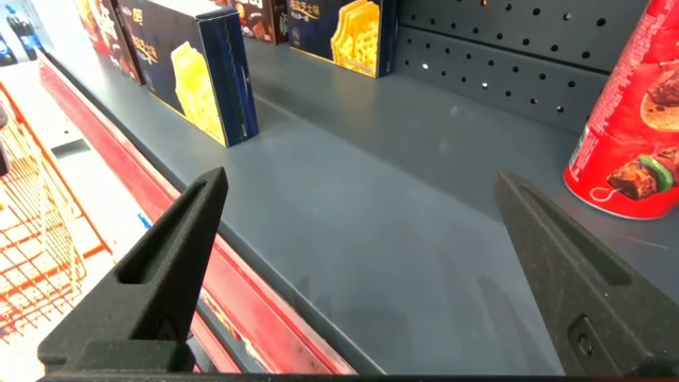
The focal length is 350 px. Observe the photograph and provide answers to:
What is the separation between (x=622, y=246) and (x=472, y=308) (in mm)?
112

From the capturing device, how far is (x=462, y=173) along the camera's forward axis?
262 millimetres

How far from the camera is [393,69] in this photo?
0.431m

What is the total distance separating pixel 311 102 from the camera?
13.96 inches

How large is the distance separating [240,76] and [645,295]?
27.0 cm

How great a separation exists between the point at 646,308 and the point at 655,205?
19.7 centimetres

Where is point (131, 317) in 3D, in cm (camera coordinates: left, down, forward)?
(4.0, 2.5, 6.6)

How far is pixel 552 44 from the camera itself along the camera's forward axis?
30.5cm

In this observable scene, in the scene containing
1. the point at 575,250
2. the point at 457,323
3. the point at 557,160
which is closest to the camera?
the point at 575,250

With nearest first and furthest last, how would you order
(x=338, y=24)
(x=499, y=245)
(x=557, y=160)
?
(x=499, y=245) < (x=557, y=160) < (x=338, y=24)

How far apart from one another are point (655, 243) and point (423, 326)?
16.2 cm

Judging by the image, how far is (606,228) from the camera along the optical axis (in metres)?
0.220

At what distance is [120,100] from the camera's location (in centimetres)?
36.9

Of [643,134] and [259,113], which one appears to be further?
[259,113]

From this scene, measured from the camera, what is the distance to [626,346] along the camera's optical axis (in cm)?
6.6

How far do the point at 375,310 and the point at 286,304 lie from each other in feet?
0.152

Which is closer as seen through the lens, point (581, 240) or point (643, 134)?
point (581, 240)

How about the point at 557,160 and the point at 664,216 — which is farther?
the point at 557,160

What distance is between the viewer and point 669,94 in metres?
0.178

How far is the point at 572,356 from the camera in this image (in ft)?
0.269

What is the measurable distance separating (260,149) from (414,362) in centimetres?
20.2

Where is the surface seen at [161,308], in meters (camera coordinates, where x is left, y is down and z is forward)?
(0.038, 0.025, 0.074)

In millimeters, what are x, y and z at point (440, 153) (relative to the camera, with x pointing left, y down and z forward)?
(-84, -30, 283)
